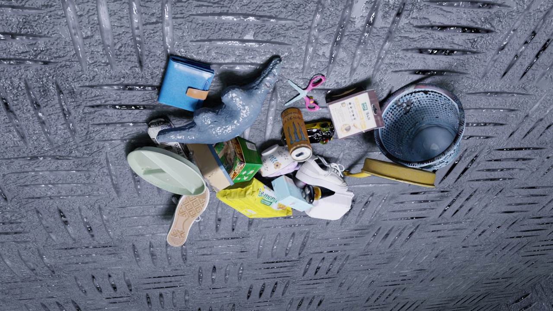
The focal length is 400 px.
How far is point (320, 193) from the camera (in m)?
1.264
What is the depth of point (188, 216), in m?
1.242
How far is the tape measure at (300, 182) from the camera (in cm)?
127.2
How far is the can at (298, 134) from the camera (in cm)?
103.1
